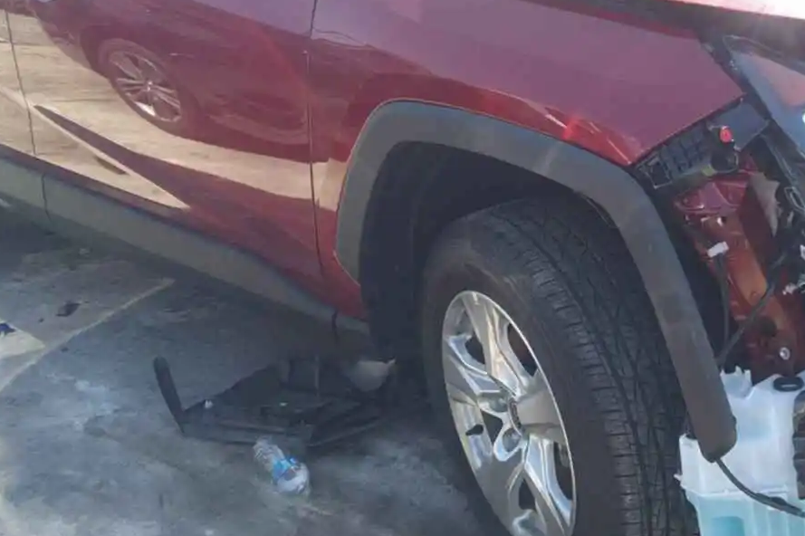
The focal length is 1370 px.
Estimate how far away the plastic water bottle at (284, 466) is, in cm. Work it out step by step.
Endpoints: (253, 445), (307, 490)
Physical size ~ 17.0 cm
Size in pixels = sqrt((307 - 253)**2 + (490 - 445)**2) = 70 px
Distance = focal length * physical size / size in pixels = 1370 * 17.0 / 70 = 332.7 cm
